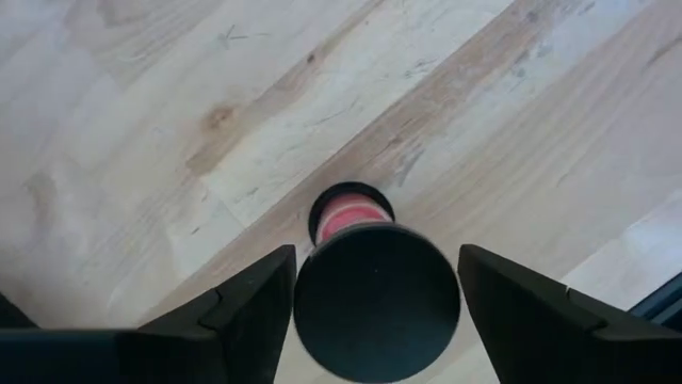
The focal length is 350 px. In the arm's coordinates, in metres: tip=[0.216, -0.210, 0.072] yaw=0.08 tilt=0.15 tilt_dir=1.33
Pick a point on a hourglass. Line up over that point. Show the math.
Hourglass: at (373, 288)
Spot straight below the gripper: (375, 255)
Offset right in the picture ≈ -0.002 m
Offset up in the picture ≈ -0.004 m
Picture right, in the arm's axes = (cos(yaw), sin(yaw)) = (cos(0.08), sin(0.08)) = (0.997, 0.080)
Picture up, in the arm's axes = (-sin(yaw), cos(yaw)) = (-0.080, 0.997)
Move = offset right · picture right + offset up · picture up = -0.002 · (0.997, 0.080) + (-0.004) · (-0.080, 0.997) = (-0.002, -0.004) m
Target = tip + move = (0.216, -0.210) + (-0.002, -0.004) = (0.214, -0.214) m
Distance to move = √((-0.002)² + (-0.004)²) = 0.004 m
Lined up to begin with (within 0.02 m)? 0.004 < 0.02, so yes
